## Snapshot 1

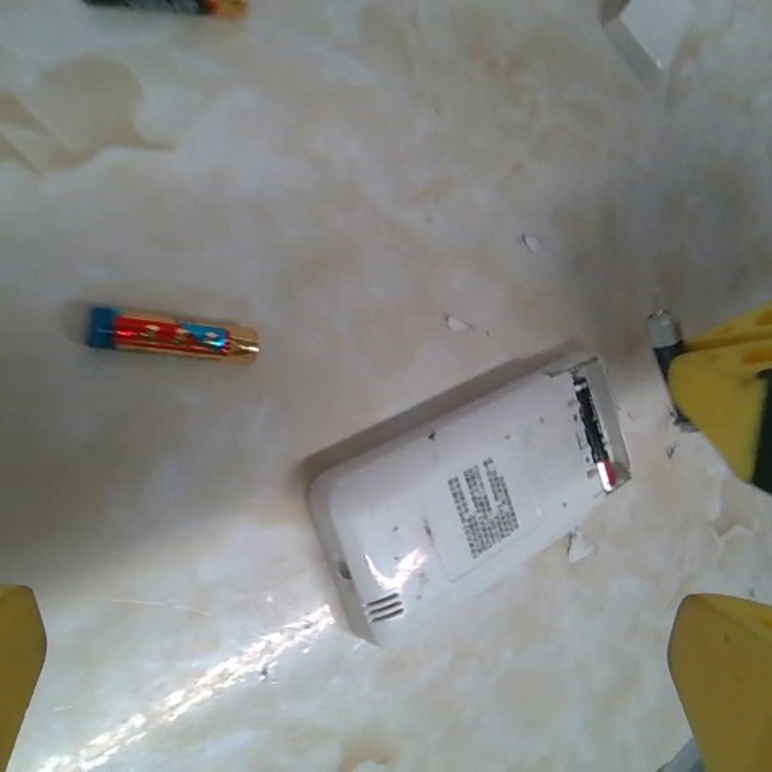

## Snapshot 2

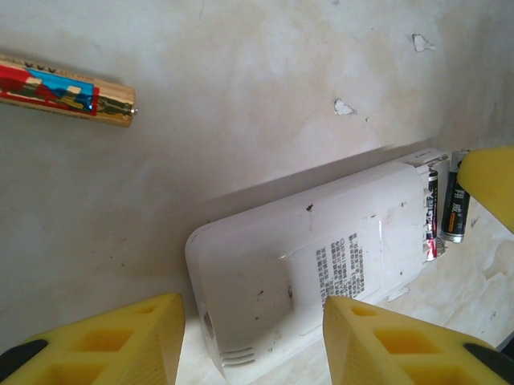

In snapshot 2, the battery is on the left.
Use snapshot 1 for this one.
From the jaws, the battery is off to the left as seen in the photo.
